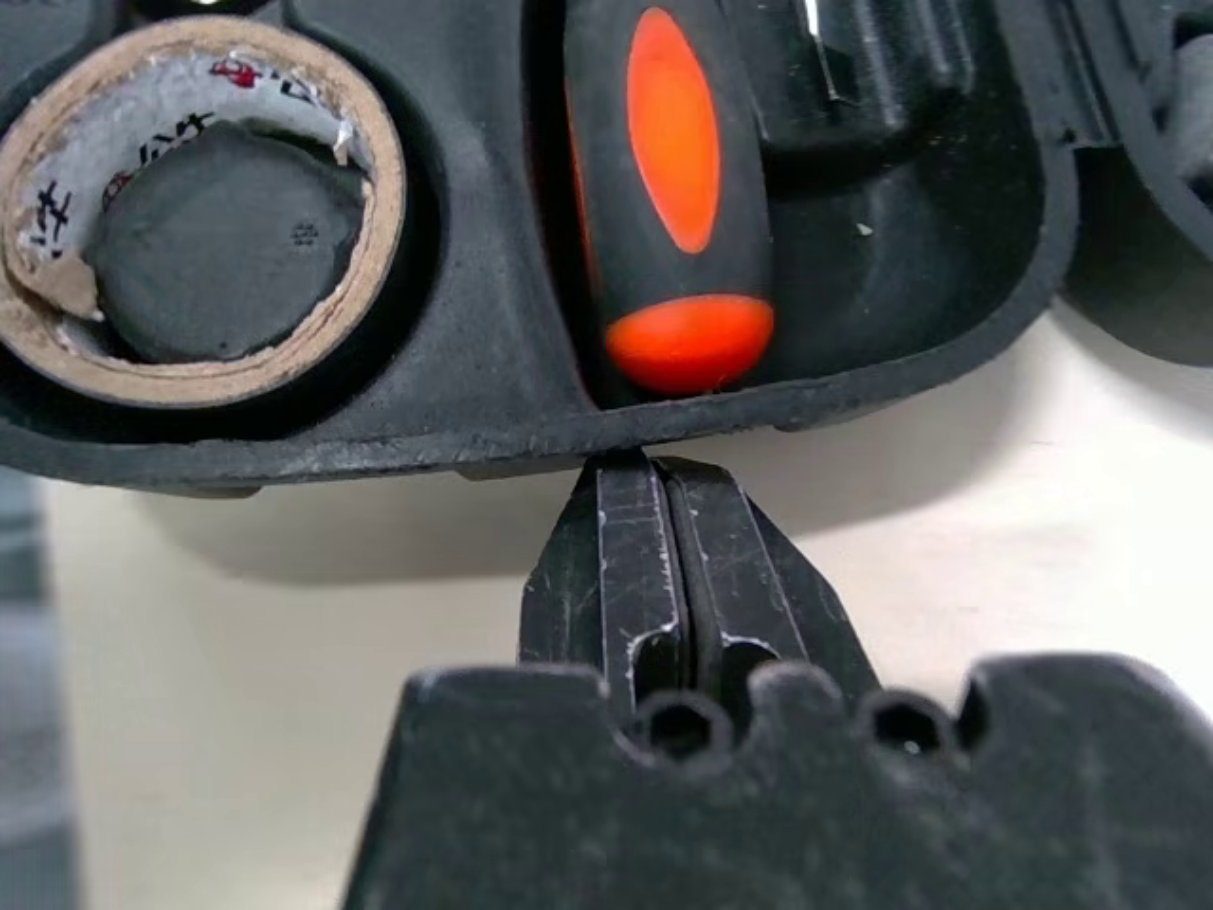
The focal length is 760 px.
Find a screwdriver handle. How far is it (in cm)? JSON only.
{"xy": [673, 209], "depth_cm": 9.6}
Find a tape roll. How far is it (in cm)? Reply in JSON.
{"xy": [188, 209], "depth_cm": 10.8}
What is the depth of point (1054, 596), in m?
0.112
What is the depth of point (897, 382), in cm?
9.0
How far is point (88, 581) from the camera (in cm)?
10.6
